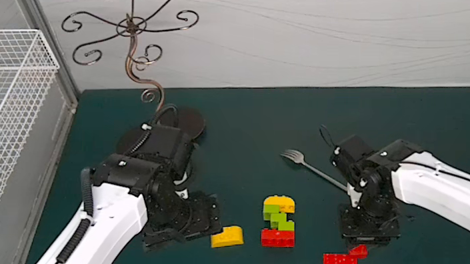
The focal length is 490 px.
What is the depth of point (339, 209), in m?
0.844
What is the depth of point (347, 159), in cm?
77.9
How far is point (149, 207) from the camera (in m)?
0.580
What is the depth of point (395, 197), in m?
0.684
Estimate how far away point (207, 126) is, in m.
1.160
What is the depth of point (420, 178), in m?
0.636
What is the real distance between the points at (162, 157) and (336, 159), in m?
0.287
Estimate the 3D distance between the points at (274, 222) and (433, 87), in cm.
55.6
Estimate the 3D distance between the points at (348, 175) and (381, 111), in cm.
48.4
